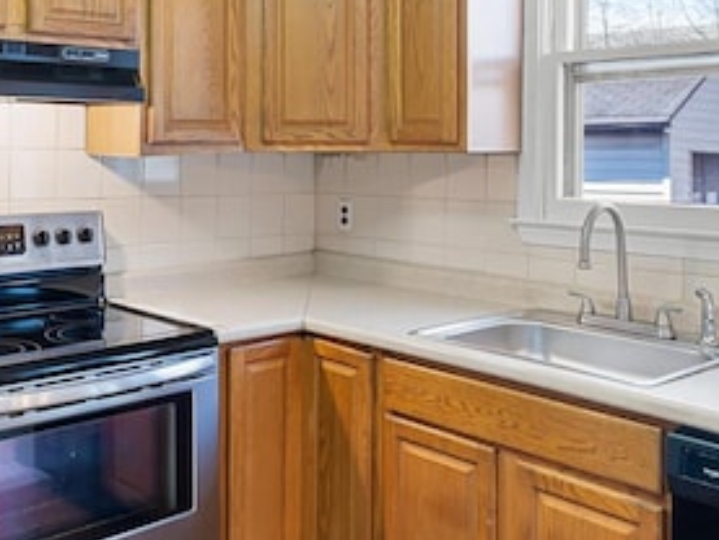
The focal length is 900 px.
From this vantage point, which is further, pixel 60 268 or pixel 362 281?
pixel 362 281

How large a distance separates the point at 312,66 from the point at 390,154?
0.50 meters

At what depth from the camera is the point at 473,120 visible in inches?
107

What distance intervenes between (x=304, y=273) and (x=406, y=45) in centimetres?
108

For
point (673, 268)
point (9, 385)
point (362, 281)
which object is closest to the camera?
point (9, 385)

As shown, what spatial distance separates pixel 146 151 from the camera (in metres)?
2.66

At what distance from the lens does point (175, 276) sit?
3.12m

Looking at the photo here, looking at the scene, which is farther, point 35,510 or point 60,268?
point 60,268

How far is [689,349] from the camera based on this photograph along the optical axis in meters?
2.43

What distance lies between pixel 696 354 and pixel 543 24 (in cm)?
106

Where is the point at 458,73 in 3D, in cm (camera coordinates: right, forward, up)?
(29, 269, 58)

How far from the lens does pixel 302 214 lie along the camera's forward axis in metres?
3.55

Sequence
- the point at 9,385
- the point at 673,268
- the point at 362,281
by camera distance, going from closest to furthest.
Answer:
1. the point at 9,385
2. the point at 673,268
3. the point at 362,281

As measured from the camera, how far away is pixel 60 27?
2.35 m

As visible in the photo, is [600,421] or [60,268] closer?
[600,421]

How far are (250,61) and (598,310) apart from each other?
129 centimetres

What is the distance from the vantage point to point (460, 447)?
2335 millimetres

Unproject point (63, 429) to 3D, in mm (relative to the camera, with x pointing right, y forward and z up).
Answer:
(-697, 2123, -372)

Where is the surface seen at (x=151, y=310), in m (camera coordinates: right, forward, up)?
(-0.63, 2.71, -0.12)

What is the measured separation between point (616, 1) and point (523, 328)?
101cm

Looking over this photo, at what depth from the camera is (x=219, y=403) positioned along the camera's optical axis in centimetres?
247

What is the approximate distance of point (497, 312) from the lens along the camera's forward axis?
2.86 m

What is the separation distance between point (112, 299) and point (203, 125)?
0.64m
